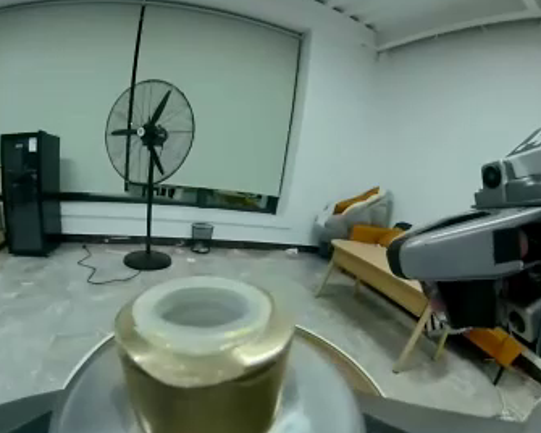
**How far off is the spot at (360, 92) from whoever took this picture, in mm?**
3095 mm.

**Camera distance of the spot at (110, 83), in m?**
2.033 m.

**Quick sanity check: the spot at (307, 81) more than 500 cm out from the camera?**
No.

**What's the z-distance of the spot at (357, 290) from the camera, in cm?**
224.3 cm.

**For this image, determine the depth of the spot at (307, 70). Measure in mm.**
2736 mm.

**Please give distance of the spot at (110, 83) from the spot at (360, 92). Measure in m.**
2.892 m.

